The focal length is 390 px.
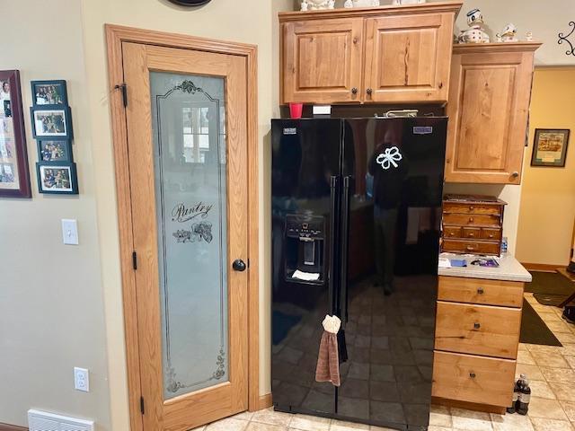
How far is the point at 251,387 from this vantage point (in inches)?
99.5

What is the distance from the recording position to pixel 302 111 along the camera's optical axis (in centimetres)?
255

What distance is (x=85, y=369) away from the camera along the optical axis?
6.83ft

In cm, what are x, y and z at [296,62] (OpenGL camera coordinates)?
(5, 92, -236)

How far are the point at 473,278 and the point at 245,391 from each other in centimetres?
158

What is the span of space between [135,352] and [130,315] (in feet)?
0.71

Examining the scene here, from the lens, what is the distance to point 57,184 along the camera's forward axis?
1.94 metres

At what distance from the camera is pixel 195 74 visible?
2.12 metres

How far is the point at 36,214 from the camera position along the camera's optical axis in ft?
6.59

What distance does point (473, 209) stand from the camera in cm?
261

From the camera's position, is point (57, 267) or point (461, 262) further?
point (461, 262)

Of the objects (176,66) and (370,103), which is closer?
(176,66)

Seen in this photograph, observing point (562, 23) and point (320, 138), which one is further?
point (562, 23)

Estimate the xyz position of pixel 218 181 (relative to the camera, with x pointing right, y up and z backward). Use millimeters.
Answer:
(-399, 196, -2283)

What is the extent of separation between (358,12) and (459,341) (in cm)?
204

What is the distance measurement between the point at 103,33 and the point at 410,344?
230 centimetres

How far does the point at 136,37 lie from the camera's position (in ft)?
6.30

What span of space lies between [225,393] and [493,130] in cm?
237

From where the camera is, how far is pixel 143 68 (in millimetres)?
1971

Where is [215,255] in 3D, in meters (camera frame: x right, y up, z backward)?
(-0.43, -0.24, -2.34)

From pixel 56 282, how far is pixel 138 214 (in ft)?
1.81
